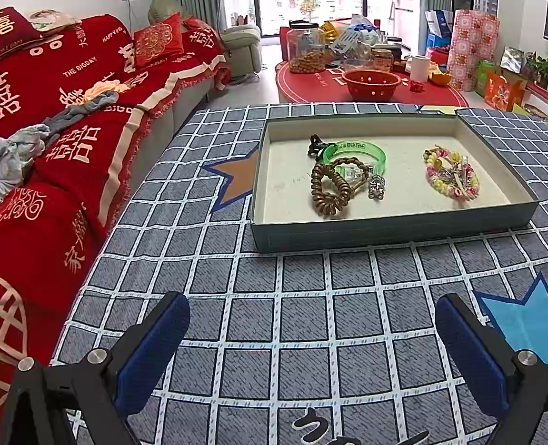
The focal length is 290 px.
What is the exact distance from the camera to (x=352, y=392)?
162 mm

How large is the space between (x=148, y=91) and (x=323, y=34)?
87.6 cm

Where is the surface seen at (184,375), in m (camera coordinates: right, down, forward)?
(-0.067, 0.110, 0.185)

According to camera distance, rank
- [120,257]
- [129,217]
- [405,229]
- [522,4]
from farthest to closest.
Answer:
[522,4]
[129,217]
[120,257]
[405,229]

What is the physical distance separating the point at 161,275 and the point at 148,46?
2144 mm

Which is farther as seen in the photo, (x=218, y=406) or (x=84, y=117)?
(x=84, y=117)

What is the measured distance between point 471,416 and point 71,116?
4.701 feet

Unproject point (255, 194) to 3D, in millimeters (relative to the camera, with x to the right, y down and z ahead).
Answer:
(-17, -26, 270)

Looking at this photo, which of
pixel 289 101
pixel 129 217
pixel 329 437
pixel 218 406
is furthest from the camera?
pixel 289 101

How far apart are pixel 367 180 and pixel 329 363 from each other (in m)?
0.203

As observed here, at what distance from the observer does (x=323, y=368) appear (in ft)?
0.583

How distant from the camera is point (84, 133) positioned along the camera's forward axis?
86.2 cm

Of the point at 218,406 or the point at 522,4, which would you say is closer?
the point at 218,406

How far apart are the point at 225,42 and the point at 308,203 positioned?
2.339 meters

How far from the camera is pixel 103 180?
0.837m

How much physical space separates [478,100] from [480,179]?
2.356m

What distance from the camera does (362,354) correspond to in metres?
0.181

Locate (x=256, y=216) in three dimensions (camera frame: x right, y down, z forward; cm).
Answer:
(-1.5, -0.5, 26.3)

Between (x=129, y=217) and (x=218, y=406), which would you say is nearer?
(x=218, y=406)

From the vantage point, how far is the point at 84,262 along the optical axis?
721 millimetres

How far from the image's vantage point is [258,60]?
2311 mm

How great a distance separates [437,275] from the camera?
0.214 meters

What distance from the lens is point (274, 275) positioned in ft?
0.793
